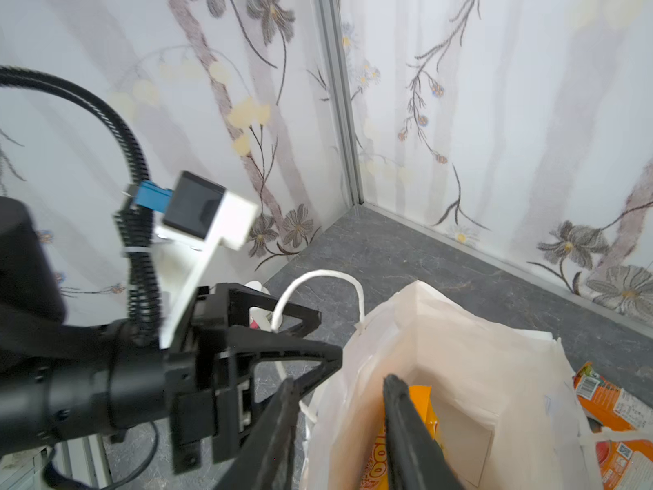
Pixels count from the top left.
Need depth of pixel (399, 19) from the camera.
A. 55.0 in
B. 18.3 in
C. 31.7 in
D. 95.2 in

B.

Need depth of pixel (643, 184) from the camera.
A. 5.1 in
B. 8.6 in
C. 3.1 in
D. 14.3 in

D.

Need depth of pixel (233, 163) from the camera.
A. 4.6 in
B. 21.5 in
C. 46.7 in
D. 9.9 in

B.

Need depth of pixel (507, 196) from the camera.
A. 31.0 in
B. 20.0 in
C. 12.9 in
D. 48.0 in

B.

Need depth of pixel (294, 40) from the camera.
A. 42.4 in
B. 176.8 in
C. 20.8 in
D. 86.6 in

C.

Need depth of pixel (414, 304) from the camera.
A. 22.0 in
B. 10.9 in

B.

